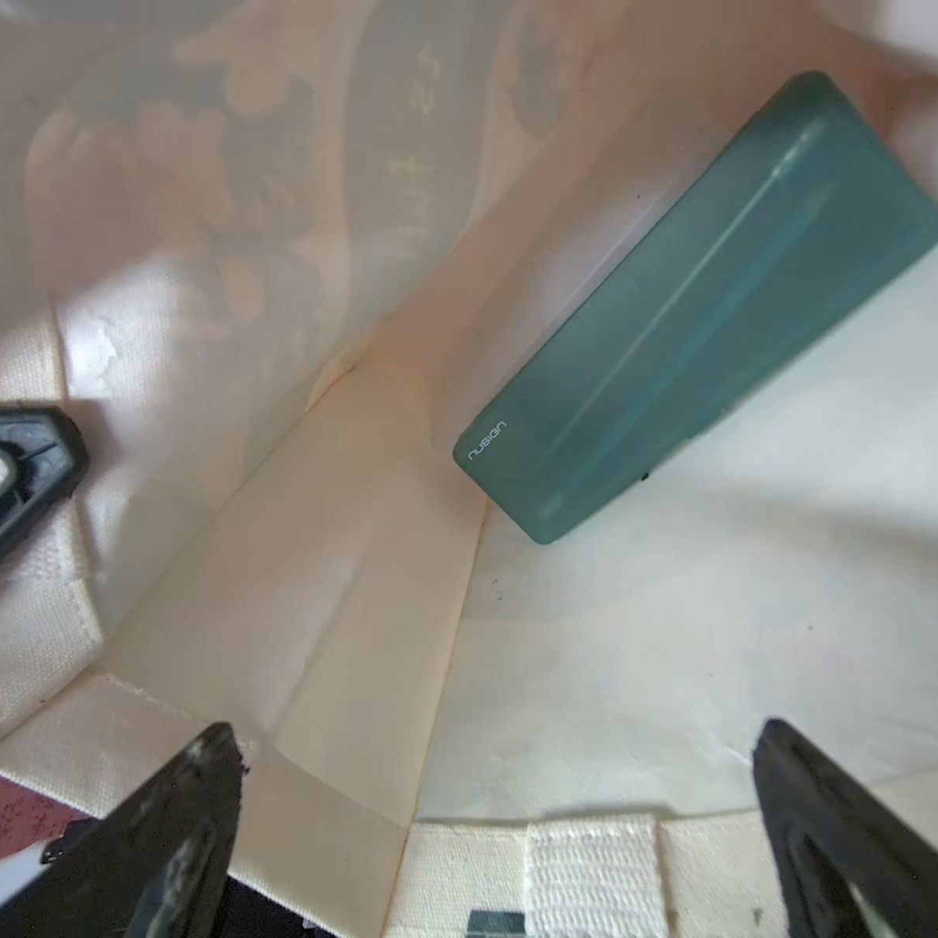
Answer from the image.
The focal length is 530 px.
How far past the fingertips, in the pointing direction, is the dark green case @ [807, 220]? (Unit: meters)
0.131 meters
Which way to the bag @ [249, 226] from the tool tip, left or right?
Left
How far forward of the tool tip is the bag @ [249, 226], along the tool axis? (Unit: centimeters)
10.0 centimeters
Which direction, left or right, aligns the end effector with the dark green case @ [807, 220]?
Right
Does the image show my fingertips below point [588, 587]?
Yes
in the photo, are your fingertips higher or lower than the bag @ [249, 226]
Lower
